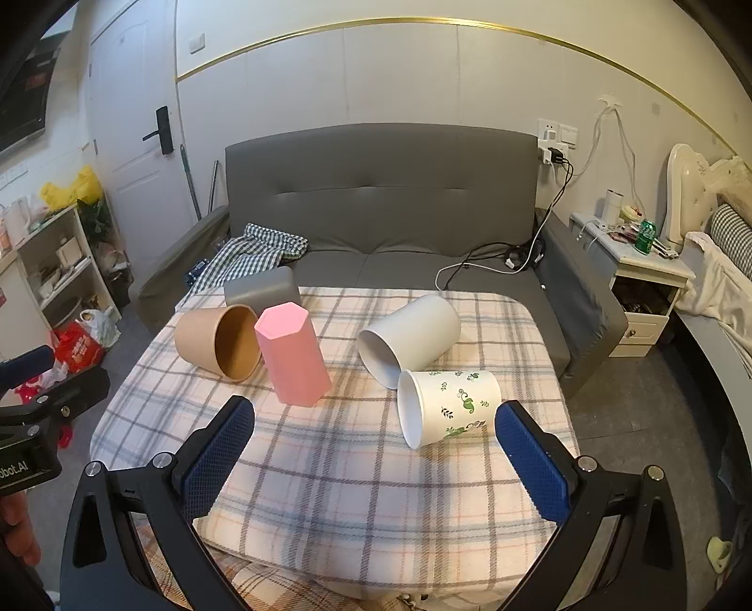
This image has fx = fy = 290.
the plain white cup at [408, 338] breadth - 6.4 centimetres
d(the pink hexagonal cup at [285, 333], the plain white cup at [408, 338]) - 11.4 centimetres
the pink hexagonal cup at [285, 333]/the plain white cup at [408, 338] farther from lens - the plain white cup
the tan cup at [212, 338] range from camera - 26.5 centimetres
